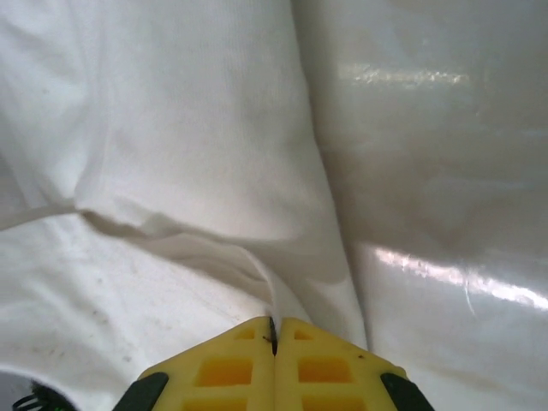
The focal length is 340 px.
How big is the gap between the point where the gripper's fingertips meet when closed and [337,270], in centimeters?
2.9

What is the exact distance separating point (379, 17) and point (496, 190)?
0.162ft

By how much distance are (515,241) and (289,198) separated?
0.193ft

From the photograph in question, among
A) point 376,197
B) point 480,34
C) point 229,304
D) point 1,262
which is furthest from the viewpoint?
point 1,262

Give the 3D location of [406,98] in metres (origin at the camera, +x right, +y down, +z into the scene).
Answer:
(0.032, -0.027, 0.082)

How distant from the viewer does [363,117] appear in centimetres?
8.9

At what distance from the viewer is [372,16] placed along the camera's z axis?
0.258ft

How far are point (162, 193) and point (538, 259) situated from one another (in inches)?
4.53

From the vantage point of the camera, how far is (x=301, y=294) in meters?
0.109

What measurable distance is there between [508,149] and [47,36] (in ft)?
0.551

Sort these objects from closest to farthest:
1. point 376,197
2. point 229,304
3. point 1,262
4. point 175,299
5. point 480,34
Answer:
point 480,34, point 376,197, point 229,304, point 175,299, point 1,262

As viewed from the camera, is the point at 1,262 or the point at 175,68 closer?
the point at 175,68

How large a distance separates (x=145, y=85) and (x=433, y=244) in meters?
0.100

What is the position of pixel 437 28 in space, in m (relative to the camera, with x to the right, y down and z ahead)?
(0.036, -0.040, 0.073)

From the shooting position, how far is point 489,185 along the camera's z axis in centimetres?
8.0

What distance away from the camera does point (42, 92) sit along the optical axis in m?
0.153

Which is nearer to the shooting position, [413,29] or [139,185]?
[413,29]

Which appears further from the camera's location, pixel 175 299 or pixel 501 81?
pixel 175 299

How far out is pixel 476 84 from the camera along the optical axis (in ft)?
0.240

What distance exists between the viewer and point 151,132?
0.370 ft

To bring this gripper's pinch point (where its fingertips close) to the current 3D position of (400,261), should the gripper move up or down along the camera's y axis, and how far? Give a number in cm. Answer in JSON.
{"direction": "up", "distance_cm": 1.9}

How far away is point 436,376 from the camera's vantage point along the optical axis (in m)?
0.112

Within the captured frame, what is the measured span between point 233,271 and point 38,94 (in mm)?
127

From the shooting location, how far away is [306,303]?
4.32 inches

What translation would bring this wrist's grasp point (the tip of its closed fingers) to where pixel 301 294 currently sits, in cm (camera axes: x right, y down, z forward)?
(0.8, -0.8, 1.6)

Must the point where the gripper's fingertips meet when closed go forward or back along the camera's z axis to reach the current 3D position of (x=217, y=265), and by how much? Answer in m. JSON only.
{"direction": "forward", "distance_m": 0.028}

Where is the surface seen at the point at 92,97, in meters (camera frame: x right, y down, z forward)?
(-0.071, -0.044, 0.131)
